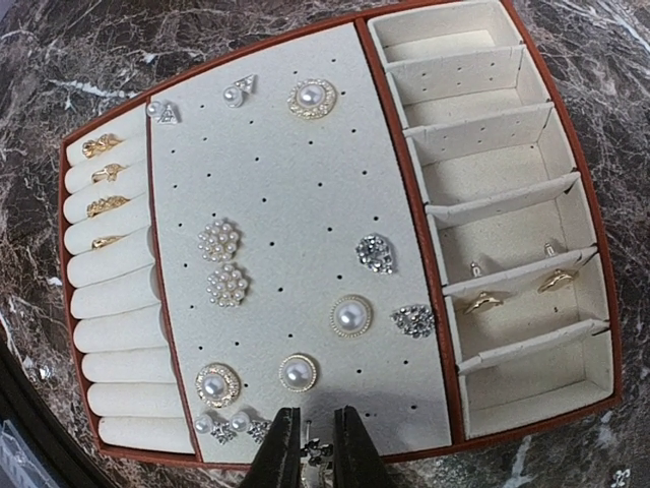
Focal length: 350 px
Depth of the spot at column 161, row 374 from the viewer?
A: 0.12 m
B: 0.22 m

A

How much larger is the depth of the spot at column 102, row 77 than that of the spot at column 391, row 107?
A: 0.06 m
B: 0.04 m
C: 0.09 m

A

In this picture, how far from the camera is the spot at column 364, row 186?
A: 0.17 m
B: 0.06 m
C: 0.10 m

C

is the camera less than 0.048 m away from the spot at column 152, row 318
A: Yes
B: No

B

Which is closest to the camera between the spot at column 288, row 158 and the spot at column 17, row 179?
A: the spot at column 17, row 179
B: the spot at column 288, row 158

B

